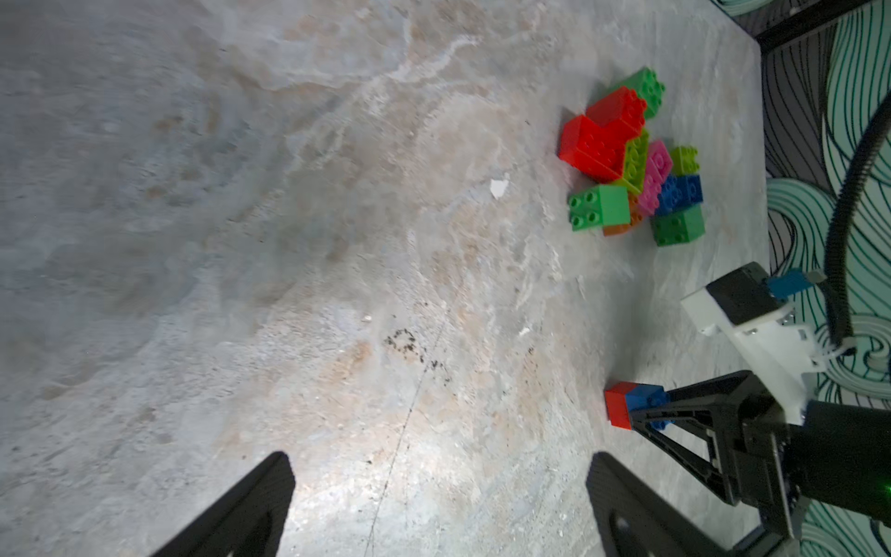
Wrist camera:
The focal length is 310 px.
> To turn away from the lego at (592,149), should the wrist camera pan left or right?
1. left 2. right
1
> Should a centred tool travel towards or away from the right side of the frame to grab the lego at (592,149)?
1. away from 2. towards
2
